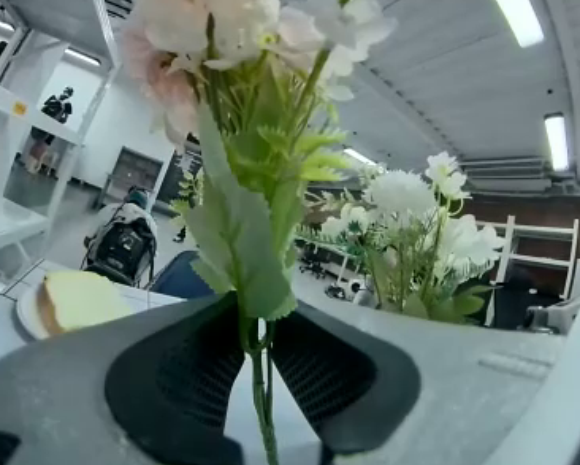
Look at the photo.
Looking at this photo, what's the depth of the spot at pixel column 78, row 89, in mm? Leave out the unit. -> 2862
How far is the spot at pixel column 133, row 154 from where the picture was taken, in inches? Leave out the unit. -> 150.6
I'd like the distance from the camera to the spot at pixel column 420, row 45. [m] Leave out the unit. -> 1.708
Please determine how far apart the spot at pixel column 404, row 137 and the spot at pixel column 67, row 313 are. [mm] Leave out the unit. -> 4254
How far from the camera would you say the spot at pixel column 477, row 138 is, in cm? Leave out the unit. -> 289.0
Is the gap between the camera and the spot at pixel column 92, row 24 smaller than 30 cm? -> no
